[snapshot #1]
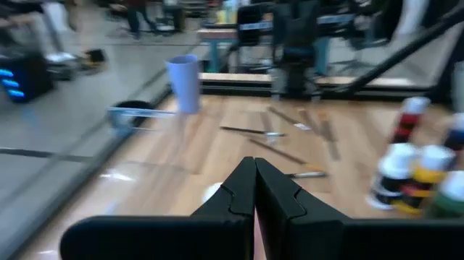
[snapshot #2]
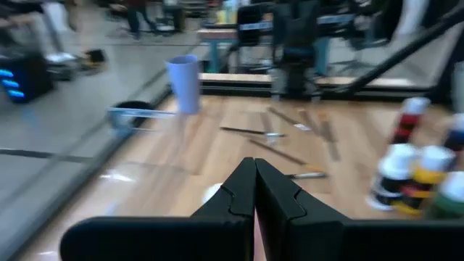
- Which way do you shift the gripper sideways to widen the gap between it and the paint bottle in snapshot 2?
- left
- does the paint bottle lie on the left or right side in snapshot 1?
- right
